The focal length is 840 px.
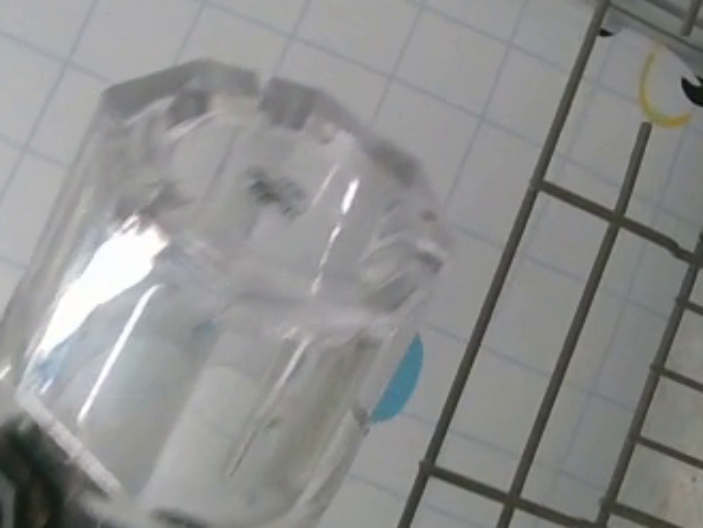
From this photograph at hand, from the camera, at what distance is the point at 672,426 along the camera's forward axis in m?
0.606

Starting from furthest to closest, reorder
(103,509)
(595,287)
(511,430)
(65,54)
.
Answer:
(511,430), (65,54), (595,287), (103,509)

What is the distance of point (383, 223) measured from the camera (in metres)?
0.148

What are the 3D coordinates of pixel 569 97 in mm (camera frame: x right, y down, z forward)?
(86, -66, 327)

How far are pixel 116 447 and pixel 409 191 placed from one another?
6.8cm

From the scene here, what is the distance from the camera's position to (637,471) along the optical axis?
0.626 m

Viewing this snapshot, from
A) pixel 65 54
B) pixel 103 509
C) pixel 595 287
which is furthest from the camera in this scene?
pixel 65 54

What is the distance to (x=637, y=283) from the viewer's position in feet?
2.339

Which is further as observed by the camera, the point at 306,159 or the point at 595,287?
the point at 595,287

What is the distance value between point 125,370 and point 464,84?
597mm

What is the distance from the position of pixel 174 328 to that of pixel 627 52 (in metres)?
0.674

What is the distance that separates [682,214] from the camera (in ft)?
2.368

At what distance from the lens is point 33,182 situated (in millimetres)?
643

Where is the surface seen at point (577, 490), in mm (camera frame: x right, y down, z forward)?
(189, 189, 698)

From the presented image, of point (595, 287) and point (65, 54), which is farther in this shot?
point (65, 54)

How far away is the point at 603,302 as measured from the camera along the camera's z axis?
0.708 meters

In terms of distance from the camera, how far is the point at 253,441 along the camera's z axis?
14.2 cm

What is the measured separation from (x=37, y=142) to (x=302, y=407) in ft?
1.864

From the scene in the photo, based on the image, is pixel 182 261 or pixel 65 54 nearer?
pixel 182 261

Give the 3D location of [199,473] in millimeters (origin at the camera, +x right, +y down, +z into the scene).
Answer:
(-26, 36, 144)

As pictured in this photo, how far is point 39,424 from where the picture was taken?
14.8cm

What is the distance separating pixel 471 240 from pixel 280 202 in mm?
558

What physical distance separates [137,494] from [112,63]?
0.565 m
